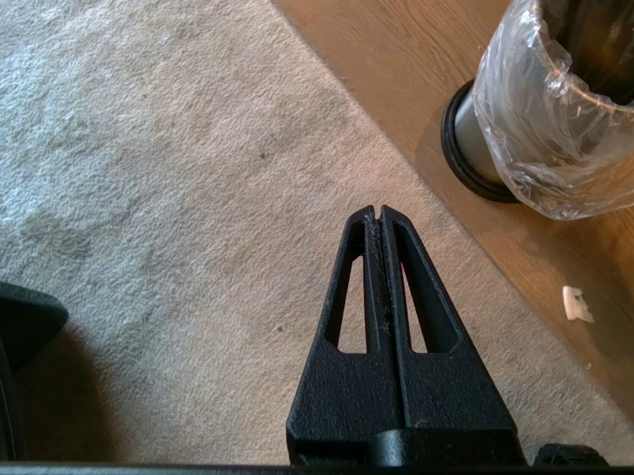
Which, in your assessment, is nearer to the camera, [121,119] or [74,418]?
[74,418]

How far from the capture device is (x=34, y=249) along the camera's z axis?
2.346 feet

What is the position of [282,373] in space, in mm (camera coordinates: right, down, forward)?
(-53, 211, 662)

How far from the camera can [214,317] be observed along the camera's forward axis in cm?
68.1

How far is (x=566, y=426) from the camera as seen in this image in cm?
63.6

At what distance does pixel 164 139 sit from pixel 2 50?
34.1 cm

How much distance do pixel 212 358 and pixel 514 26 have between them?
0.594 meters

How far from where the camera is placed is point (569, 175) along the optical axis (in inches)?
19.04

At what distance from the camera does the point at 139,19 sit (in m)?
0.792

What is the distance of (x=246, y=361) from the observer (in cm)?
66.6

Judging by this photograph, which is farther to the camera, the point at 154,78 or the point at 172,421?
the point at 154,78

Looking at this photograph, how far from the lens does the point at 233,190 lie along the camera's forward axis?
0.724 metres

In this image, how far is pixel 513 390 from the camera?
64.8cm

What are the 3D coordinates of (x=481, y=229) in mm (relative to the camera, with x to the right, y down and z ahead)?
(275, -13, 707)

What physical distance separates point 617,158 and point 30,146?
867 millimetres

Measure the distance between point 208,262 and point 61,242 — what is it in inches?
9.54

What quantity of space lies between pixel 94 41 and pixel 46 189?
0.918ft

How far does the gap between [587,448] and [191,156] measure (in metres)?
0.758

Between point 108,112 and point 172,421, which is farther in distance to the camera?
point 108,112

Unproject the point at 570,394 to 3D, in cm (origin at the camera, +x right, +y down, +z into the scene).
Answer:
(39.8, 24.7, 64.6)

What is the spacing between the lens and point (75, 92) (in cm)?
76.7
